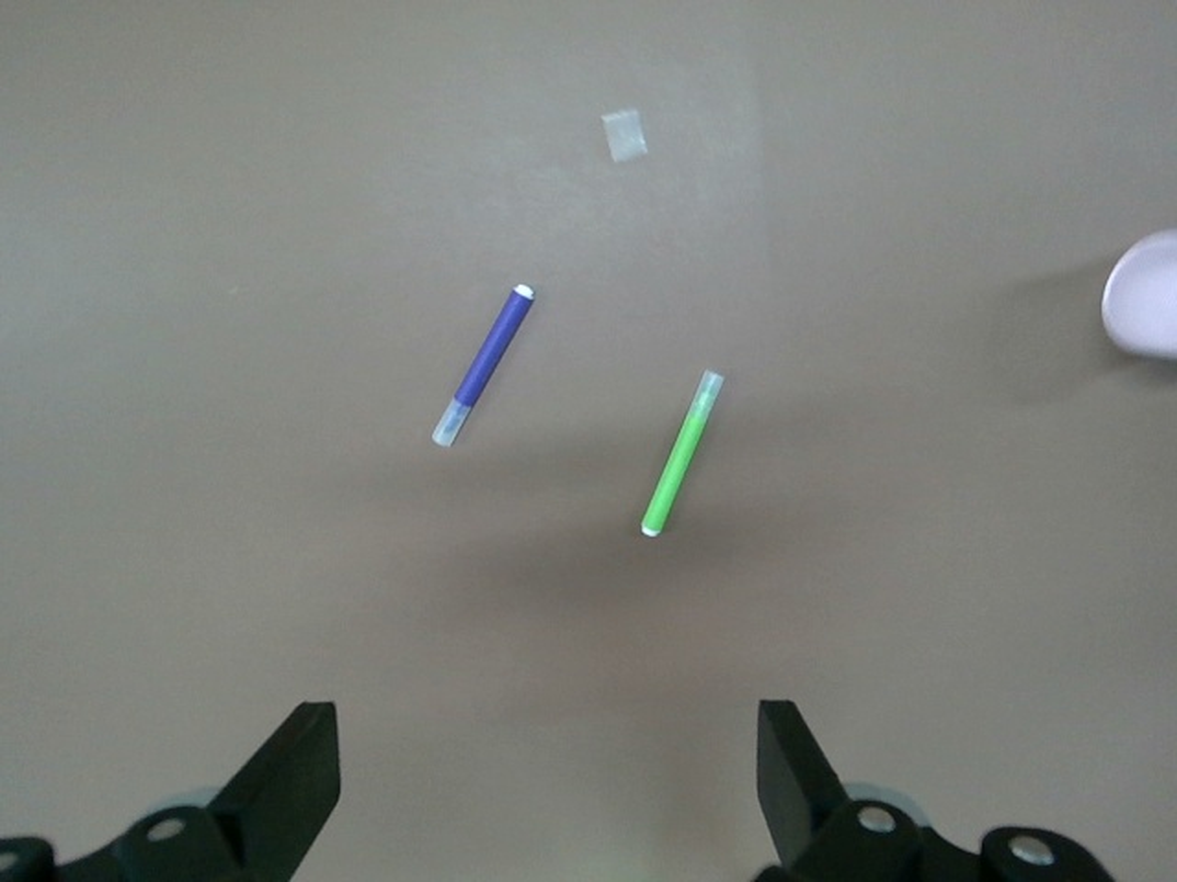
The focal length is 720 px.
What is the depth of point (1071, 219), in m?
0.493
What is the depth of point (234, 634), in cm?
57.7
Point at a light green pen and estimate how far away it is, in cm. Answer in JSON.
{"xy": [708, 386], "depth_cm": 52.0}
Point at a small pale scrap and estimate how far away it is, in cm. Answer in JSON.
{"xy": [622, 127], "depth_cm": 48.7}
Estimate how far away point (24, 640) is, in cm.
58.3
